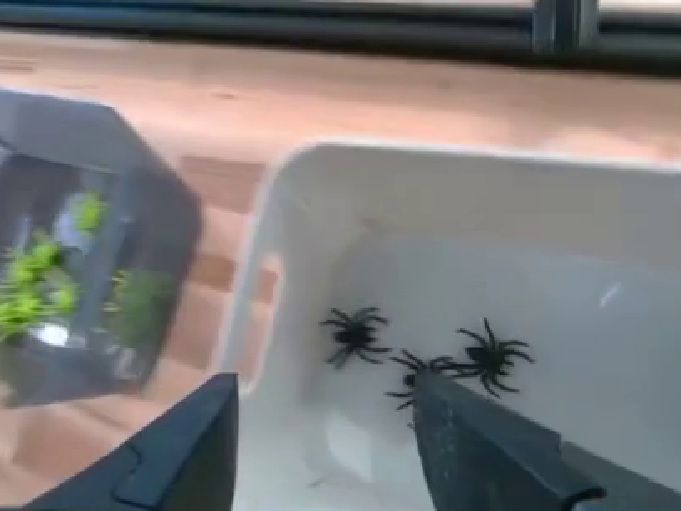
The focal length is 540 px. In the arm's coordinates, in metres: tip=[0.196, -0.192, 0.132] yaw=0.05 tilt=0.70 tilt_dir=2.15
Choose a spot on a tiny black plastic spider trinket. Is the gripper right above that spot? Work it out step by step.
Tiny black plastic spider trinket: at (415, 361)
Spot straight below the gripper: (438, 413)
Error right in the picture ≈ -0.008 m
Error up in the picture ≈ 0.023 m
Picture right, in the arm's axes = (cos(yaw), sin(yaw)) = (cos(0.05), sin(0.05)) = (0.999, 0.050)
Picture up, in the arm's axes = (-sin(yaw), cos(yaw)) = (-0.050, 0.999)
Move = error right × picture right + error up × picture up = -0.008 × (0.999, 0.050) + 0.023 × (-0.050, 0.999) = (-0.009, 0.023) m
Goal = tip + move = (0.196, -0.192) + (-0.009, 0.023) = (0.187, -0.169) m
Length of the move = √((-0.009)² + 0.023²) = 0.025 m
Lined up (within 0.02 m)? 0.025 ≥ 0.02, so no
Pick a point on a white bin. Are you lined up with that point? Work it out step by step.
White bin: at (628, 265)
Spot straight below the gripper: (438, 413)
Error right in the picture ≈ 0.081 m
Error up in the picture ≈ 0.059 m
Picture right, in the arm's axes = (cos(yaw), sin(yaw)) = (cos(0.05), sin(0.05)) = (0.999, 0.050)
Picture up, in the arm's axes = (-sin(yaw), cos(yaw)) = (-0.050, 0.999)
Move = error right × picture right + error up × picture up = 0.081 × (0.999, 0.050) + 0.059 × (-0.050, 0.999) = (0.078, 0.063) m
Goal = tip + move = (0.196, -0.192) + (0.078, 0.063) = (0.274, -0.129) m
Length of the move = √(0.078² + 0.063²) = 0.100 m
Lined up (within 0.02 m)? 0.100 ≥ 0.02, so no
